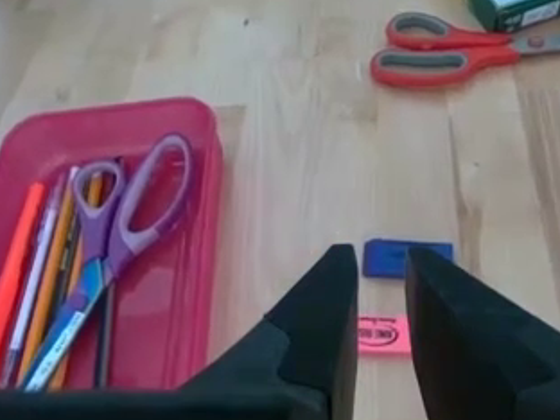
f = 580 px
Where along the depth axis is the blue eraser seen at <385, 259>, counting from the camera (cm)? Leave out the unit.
31.9
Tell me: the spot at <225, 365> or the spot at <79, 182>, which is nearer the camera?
spot at <225, 365>
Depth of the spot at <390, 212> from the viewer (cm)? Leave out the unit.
34.2
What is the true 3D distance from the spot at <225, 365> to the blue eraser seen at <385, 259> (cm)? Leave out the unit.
26.1
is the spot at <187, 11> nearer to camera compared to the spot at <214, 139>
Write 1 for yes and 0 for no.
0
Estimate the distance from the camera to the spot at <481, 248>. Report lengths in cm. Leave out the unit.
31.8
